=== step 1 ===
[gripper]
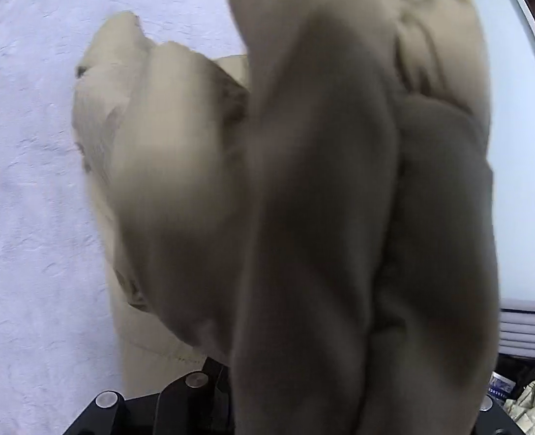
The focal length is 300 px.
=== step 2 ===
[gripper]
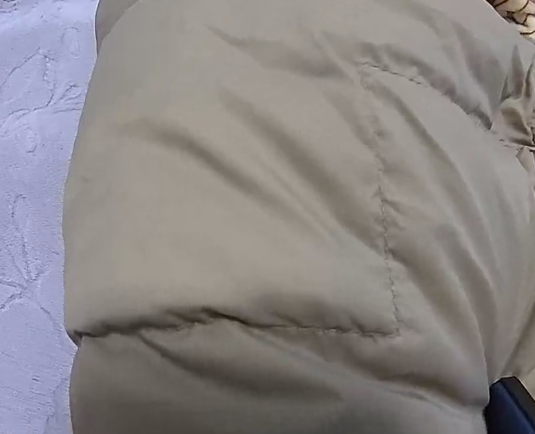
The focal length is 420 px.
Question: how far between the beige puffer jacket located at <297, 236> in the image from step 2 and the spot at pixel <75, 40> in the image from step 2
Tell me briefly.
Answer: Approximately 19.3 cm.

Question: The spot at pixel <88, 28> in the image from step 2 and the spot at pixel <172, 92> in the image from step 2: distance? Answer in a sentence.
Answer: It comes to 16.7 cm.

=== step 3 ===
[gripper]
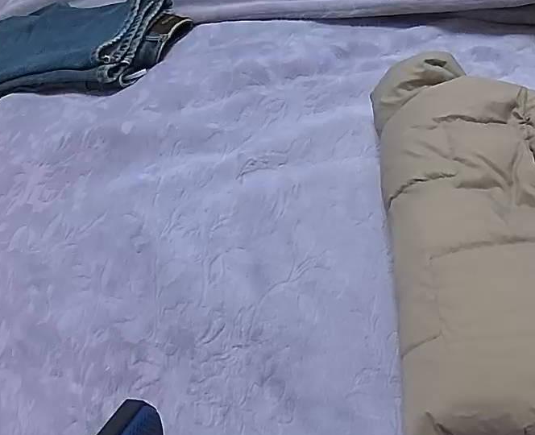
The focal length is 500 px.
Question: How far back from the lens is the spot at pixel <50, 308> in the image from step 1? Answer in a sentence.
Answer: It's about 20.6 cm away.

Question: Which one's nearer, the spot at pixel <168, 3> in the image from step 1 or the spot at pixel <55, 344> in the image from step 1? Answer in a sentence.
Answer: It's the spot at pixel <55, 344> in the image from step 1.

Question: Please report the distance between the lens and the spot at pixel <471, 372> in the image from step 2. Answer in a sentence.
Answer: It's 7.4 cm away.

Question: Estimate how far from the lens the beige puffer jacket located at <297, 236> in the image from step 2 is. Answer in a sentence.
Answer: The beige puffer jacket located at <297, 236> in the image from step 2 sits about 6.9 cm away.

